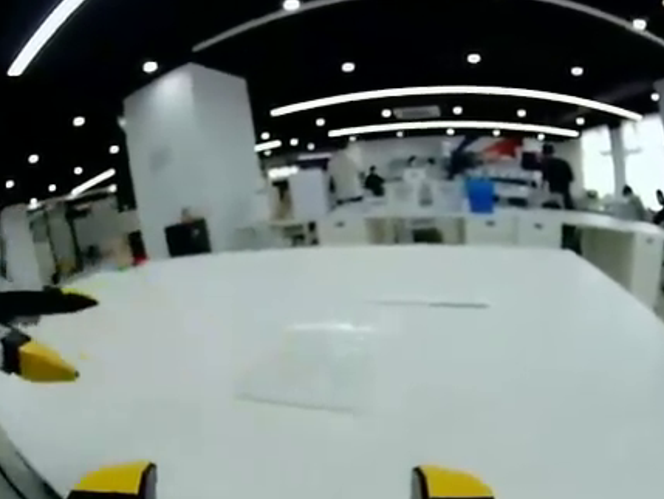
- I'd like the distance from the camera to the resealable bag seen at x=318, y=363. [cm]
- The resealable bag seen at x=318, y=363 sits about 43.7 centimetres away.
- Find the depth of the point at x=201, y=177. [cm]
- Estimated at 272.7 centimetres.
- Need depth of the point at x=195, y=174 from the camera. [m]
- Maybe 2.734 metres.
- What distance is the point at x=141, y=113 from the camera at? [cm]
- That's 273.3 centimetres.
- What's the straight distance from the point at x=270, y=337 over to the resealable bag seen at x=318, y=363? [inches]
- Best guess: 5.1 inches.
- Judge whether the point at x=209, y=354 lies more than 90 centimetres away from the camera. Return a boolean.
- false
